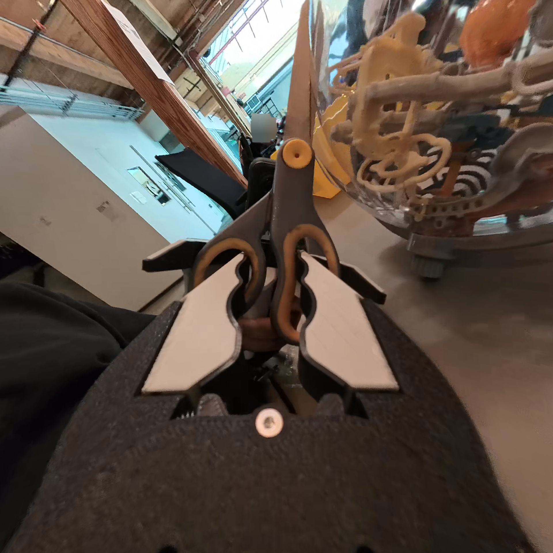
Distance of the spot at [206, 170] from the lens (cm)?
131 cm

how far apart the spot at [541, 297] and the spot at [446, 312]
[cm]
4 cm

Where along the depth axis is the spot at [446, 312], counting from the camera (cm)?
14 cm

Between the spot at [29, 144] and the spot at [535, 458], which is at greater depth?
The spot at [29, 144]

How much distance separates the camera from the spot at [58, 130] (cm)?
327 cm

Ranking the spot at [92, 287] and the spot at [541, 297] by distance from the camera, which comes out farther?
The spot at [92, 287]

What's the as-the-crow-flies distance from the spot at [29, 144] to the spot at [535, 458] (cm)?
496 cm

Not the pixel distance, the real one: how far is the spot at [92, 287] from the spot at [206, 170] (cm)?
408 cm

